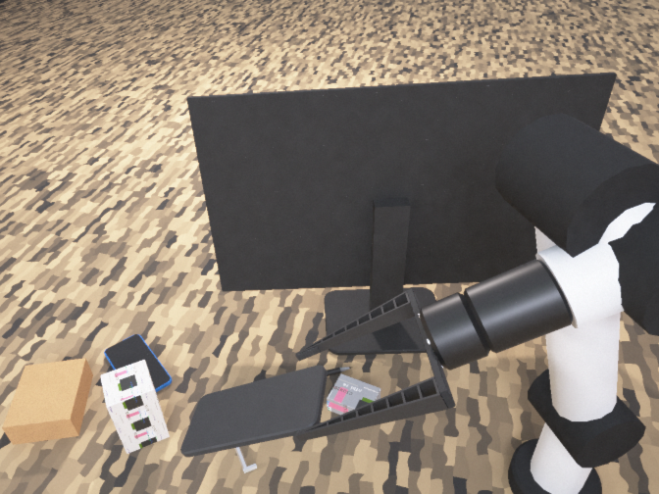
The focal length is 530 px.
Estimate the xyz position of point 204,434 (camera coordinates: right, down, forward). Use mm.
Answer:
(-117, 176, 488)

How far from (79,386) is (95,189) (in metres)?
0.766

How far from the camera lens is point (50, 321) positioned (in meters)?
1.035

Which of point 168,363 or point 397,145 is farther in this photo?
point 168,363

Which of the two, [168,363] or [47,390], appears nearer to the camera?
[47,390]

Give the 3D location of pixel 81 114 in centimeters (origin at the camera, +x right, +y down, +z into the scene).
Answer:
(-92.7, -49.8, 191.2)

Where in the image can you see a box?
(49, 402)

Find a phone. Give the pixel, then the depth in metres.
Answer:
(256, 412), 0.480 metres

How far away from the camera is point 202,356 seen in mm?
960

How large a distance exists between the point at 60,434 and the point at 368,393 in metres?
0.498

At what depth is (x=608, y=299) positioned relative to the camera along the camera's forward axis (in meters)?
0.406

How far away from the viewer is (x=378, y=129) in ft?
2.582

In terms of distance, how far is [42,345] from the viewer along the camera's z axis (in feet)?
3.227

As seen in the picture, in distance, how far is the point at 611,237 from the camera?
40.6 cm

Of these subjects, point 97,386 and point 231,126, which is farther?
point 97,386

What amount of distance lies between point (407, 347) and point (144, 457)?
477 mm

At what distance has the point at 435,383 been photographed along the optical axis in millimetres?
407

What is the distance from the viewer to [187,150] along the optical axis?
1.643 metres

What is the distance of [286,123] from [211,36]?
7.160 ft
